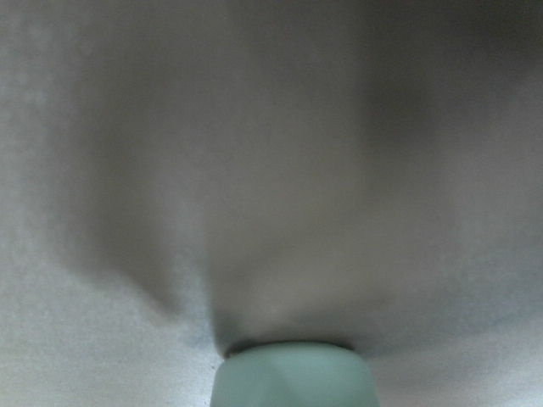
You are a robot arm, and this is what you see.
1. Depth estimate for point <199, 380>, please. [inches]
I'd estimate 6.8 inches.
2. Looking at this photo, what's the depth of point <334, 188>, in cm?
Maybe 6.3 centimeters.
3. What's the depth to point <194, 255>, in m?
I'd estimate 0.079 meters.
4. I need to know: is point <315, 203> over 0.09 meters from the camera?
No.
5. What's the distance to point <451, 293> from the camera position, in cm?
10.2 centimeters from the camera.
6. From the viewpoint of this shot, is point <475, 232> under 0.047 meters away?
No.
